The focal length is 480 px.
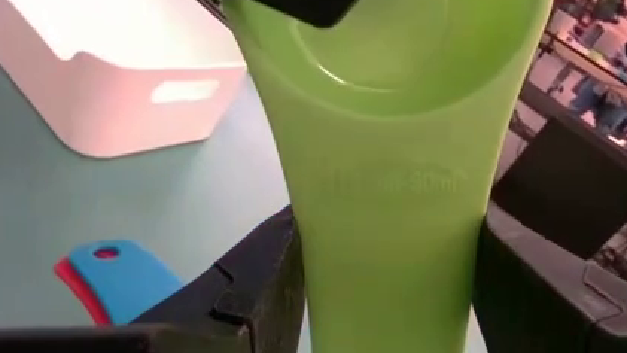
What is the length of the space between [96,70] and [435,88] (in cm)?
25.6

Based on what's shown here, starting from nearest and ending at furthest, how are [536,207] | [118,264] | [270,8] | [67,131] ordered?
[270,8], [118,264], [67,131], [536,207]

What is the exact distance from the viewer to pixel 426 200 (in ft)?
0.31

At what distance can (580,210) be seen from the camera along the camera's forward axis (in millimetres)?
2414

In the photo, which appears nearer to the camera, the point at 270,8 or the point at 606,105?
the point at 270,8

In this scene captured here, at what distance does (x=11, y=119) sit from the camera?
1.119 feet

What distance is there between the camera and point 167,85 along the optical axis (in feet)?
1.08

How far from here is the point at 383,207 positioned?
3.74 inches

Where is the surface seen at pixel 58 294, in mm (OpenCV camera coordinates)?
(-129, 59, 261)

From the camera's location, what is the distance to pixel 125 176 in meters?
0.35

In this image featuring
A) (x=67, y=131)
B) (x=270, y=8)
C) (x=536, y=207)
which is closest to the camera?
(x=270, y=8)

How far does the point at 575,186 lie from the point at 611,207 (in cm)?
19.2

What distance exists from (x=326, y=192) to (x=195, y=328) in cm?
4.2

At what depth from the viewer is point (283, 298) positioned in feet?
0.26

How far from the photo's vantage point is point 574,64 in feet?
8.82

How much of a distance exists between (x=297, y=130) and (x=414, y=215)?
1.11 inches

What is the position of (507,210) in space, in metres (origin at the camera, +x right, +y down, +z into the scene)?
(1.068, 0.189, 2.640)

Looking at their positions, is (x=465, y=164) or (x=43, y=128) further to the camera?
(x=43, y=128)

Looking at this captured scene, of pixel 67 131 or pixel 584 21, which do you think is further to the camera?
pixel 584 21

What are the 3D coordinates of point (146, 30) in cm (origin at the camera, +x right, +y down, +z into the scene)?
(-15.3, -13.5, 45.7)

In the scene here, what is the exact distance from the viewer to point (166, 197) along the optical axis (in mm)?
349

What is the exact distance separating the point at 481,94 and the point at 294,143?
0.120ft

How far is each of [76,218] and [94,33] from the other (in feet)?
0.74
